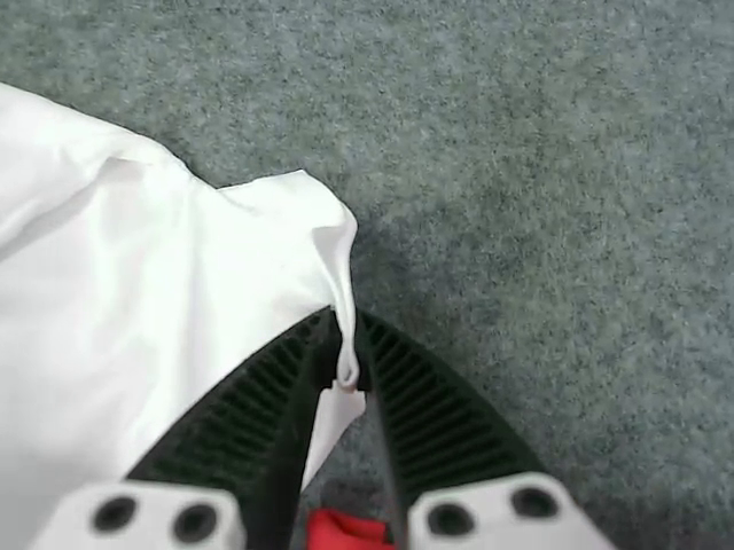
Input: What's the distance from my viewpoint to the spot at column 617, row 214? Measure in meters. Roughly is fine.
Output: Estimated at 0.21 m.
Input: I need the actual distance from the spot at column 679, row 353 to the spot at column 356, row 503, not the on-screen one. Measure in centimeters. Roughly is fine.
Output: Approximately 13 cm.
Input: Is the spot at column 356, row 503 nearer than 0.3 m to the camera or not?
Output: yes
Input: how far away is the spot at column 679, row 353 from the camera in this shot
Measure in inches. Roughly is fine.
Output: It's 8 in away.
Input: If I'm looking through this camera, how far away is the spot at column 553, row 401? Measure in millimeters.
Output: Approximately 185 mm.
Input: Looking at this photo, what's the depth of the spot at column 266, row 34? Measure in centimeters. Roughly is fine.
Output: It's 21 cm away.
